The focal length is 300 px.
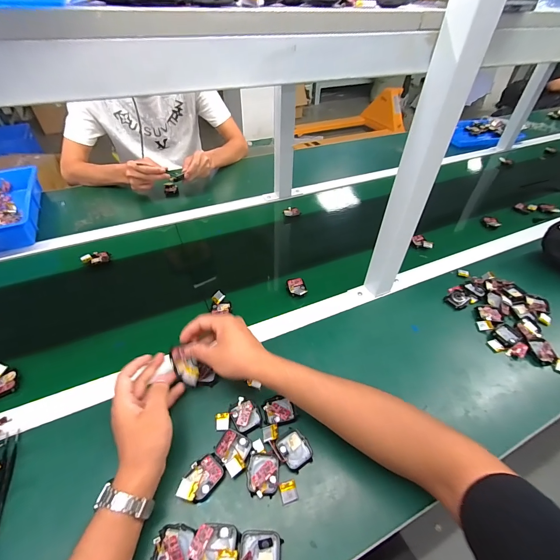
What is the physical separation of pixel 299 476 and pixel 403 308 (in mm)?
344

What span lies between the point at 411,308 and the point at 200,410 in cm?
40.9

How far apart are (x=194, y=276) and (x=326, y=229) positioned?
606 mm

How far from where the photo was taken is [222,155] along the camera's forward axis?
95.3cm

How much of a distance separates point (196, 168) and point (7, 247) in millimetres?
467

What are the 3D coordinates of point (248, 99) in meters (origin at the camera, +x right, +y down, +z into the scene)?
(-0.262, -1.474, 2.473)

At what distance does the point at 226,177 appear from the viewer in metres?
1.09

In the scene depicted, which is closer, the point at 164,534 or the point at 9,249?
the point at 164,534

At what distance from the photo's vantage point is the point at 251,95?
2.46 metres

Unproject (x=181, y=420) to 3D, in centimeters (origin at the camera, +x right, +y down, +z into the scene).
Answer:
(-13.8, 19.7, 40.9)

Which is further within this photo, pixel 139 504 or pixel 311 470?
pixel 311 470

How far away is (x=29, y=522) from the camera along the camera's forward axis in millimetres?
330

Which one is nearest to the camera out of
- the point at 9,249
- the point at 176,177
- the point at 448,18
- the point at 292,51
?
the point at 292,51

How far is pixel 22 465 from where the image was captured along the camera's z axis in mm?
365

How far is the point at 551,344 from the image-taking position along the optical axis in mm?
497

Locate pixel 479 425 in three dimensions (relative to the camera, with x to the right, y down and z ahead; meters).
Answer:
(0.279, 0.205, 0.410)

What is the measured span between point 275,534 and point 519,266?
71.7cm

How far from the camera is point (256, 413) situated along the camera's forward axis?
1.347 feet

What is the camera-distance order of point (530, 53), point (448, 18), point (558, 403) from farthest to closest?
point (530, 53) → point (558, 403) → point (448, 18)

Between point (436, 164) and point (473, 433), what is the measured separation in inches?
14.87

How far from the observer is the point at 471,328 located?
528mm

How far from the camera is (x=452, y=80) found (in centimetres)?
34.5

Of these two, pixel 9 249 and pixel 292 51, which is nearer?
pixel 292 51
